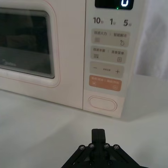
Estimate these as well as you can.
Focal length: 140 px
What's the real length of the button at pixel (102,103), longest dimension?
5.7 cm
